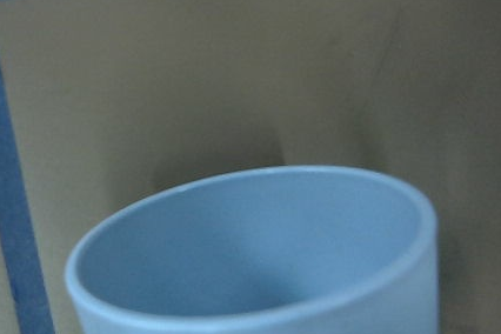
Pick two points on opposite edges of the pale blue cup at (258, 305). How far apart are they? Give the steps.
Physical size ≈ 8.0 cm
Edges: (74, 305), (436, 305)
Size in the image = 436 - 74 = 362 px
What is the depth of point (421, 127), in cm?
16.3
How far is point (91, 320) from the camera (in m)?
0.118
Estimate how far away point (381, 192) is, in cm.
16.1
